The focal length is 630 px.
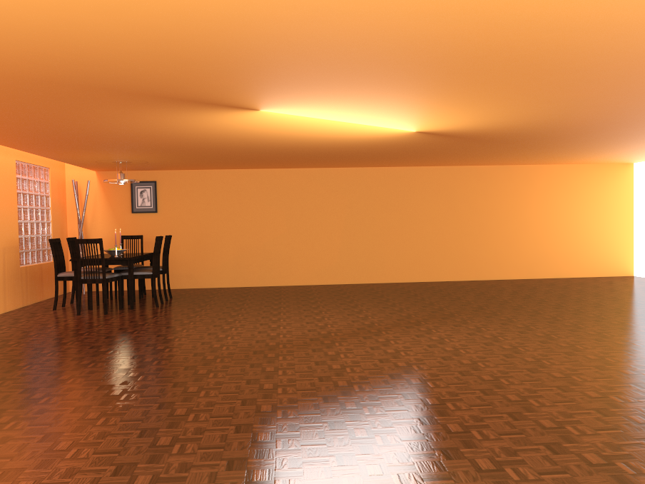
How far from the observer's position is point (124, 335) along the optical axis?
17.6 feet

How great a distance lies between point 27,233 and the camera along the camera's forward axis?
771 cm

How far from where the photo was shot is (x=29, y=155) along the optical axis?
7.80m

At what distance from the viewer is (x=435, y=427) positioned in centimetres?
278

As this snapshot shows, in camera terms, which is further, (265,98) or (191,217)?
(191,217)

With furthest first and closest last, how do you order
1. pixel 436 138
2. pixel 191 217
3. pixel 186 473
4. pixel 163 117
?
1. pixel 191 217
2. pixel 436 138
3. pixel 163 117
4. pixel 186 473

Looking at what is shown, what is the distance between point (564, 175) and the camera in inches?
374

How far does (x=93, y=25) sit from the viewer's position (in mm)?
2522

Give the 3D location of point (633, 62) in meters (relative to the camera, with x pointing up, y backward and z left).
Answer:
(0.93, -3.28, -1.62)

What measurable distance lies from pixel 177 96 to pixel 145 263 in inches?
222

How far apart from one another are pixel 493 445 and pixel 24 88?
10.2 feet

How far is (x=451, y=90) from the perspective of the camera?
12.8 feet

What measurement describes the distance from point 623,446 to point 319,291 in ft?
19.8

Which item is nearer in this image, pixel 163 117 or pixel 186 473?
pixel 186 473

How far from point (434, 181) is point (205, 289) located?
3698 millimetres

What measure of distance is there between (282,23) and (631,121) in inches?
154

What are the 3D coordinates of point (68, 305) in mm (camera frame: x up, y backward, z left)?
(-752, -7477, 2984)

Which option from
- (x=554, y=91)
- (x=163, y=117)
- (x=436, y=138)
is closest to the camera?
(x=554, y=91)

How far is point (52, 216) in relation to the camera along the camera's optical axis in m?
8.50

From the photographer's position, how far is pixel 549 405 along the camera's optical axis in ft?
10.1

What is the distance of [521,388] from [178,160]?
18.4ft

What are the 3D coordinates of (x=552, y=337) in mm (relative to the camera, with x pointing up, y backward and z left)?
(-731, -4824, -1765)

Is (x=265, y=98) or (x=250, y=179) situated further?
(x=250, y=179)
